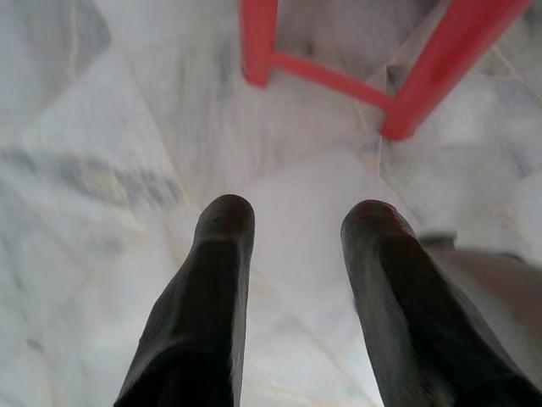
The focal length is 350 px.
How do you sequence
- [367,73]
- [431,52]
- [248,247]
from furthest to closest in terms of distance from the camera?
[367,73] → [431,52] → [248,247]

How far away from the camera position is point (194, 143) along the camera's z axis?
25.07 inches

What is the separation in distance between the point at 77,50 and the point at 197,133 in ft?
0.96

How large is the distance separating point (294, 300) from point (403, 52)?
0.49 meters

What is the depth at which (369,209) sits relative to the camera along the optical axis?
0.10 meters

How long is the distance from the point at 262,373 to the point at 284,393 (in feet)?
0.18

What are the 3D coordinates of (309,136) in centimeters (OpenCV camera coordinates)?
(5.9, -11.5, 62.4)

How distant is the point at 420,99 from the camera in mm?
479

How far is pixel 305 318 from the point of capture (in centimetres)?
62.8

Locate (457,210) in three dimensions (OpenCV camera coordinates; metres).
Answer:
(0.325, 0.018, 0.619)

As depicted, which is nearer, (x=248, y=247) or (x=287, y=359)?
(x=248, y=247)

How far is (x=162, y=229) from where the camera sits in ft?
2.11

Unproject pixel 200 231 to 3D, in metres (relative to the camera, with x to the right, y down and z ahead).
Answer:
(-0.019, 0.008, 0.086)

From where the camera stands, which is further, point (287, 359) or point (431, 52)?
point (287, 359)

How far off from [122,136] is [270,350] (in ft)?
1.59

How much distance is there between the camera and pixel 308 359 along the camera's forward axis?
2.062 ft

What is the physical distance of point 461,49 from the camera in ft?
1.16

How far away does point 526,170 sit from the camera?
2.014 ft

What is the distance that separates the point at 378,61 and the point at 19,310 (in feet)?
2.75

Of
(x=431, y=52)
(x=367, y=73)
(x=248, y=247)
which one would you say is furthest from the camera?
(x=367, y=73)

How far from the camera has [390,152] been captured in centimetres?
62.0

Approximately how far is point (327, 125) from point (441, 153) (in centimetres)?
21.1

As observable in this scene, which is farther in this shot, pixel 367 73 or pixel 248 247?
pixel 367 73
